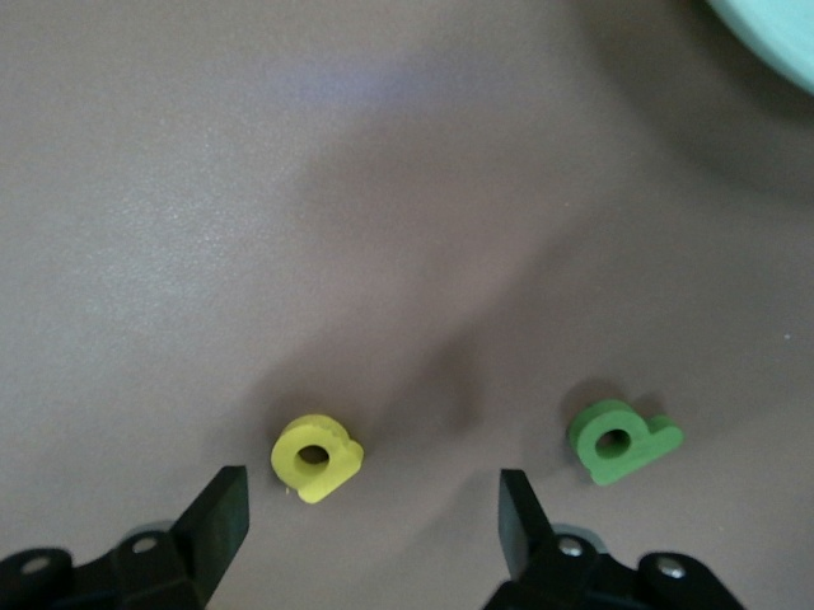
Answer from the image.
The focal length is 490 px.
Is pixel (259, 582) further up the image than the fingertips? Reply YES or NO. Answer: NO
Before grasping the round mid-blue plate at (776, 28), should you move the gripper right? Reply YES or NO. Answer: YES
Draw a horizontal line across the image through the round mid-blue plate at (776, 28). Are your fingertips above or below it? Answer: below
